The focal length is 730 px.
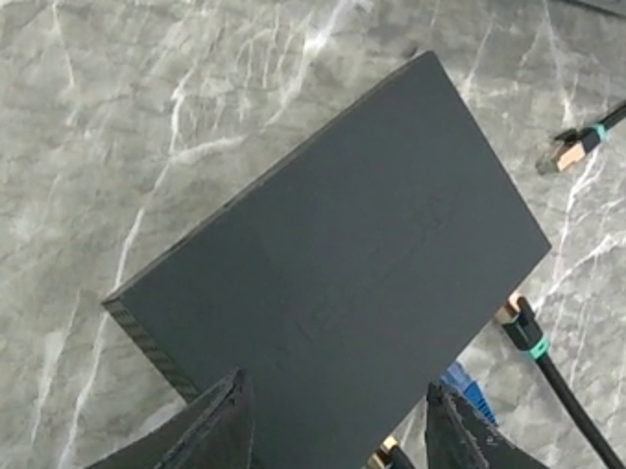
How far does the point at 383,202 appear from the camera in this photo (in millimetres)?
271

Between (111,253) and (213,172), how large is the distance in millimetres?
48

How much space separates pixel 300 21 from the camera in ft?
0.973

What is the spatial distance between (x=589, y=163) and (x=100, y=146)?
0.243 m

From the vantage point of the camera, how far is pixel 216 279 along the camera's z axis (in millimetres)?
235

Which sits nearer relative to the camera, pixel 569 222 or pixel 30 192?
pixel 30 192

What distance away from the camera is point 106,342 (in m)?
0.241

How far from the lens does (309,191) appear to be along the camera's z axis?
257 millimetres

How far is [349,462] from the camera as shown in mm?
247

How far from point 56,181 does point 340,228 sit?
3.76 inches

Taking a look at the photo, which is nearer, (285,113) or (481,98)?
(285,113)

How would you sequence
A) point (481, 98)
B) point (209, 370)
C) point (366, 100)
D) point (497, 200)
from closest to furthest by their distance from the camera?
1. point (209, 370)
2. point (366, 100)
3. point (497, 200)
4. point (481, 98)

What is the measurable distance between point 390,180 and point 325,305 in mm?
56

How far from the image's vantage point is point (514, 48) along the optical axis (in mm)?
353

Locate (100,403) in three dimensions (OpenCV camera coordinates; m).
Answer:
(-0.069, 0.055, 0.236)

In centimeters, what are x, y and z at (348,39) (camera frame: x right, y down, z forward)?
(1.5, -8.0, 30.7)

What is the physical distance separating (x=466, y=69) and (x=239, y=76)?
0.114m

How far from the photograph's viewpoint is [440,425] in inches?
4.87

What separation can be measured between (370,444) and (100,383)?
0.094m

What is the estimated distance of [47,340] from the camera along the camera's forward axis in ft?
0.762

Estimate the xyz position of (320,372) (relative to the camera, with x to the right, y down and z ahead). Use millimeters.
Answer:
(3, 48, 247)

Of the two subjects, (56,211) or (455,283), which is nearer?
(56,211)

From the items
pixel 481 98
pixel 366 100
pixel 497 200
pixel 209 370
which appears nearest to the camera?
pixel 209 370
